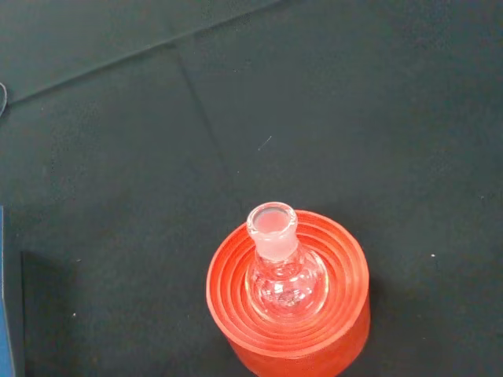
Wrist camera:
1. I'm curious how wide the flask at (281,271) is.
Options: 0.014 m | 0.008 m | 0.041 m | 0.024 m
0.041 m
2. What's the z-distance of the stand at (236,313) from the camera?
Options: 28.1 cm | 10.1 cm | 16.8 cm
28.1 cm
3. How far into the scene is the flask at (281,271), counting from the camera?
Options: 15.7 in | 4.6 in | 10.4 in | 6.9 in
10.4 in
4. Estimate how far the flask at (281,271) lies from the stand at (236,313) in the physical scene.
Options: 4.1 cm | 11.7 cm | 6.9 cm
4.1 cm
